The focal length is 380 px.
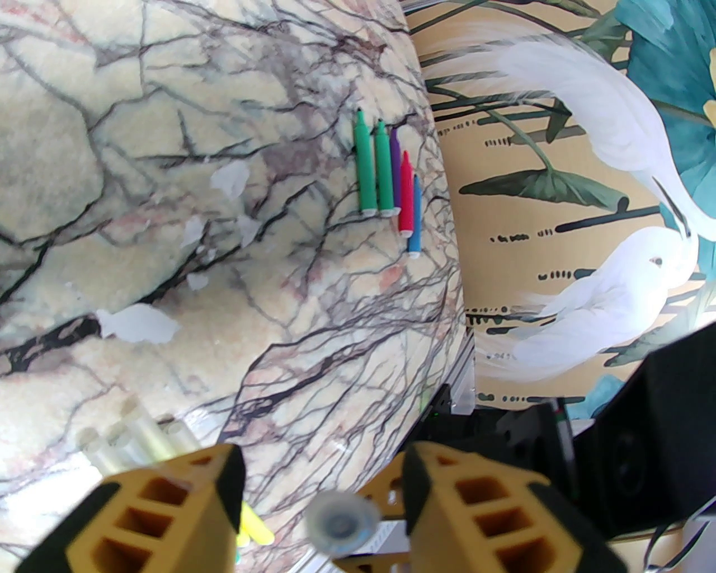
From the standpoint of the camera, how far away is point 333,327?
0.328 m

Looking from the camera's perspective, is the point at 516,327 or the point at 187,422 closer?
the point at 187,422

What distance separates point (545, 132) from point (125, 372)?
732 millimetres

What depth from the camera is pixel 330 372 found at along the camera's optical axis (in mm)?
321

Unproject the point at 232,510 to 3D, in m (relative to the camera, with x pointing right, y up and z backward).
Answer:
(-0.023, -0.058, -0.077)

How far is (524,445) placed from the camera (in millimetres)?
116

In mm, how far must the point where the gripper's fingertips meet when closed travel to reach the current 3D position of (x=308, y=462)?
226

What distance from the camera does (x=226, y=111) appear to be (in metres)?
0.237

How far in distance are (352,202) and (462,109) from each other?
450 mm

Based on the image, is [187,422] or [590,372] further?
[590,372]

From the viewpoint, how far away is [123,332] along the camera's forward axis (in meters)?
0.174

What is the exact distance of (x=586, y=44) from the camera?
1.507ft

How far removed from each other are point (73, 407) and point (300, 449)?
0.616 feet

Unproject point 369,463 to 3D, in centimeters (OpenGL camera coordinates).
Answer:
(4.8, -20.5, -36.8)

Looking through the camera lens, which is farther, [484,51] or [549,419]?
[484,51]

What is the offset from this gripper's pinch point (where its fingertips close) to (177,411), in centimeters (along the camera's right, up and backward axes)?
(-8.1, -3.4, -10.4)

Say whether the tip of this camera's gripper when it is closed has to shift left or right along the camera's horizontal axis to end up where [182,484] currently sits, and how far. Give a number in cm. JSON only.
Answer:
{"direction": "left", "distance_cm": 2.6}

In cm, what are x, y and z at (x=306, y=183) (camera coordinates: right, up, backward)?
(-1.5, 7.7, -30.8)

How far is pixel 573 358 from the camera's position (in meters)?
0.638

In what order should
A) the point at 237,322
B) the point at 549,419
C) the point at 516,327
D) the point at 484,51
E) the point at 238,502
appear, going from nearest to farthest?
the point at 238,502, the point at 549,419, the point at 237,322, the point at 484,51, the point at 516,327

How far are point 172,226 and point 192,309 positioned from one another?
5.0 cm

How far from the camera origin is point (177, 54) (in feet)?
0.656

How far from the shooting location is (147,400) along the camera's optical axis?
180 mm

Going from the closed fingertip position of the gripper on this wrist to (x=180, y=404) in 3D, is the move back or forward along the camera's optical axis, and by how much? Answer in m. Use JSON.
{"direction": "forward", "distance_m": 0.106}

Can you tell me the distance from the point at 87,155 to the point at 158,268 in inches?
2.99

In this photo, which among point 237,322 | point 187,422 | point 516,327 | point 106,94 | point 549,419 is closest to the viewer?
point 549,419

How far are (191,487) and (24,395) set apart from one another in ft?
0.415
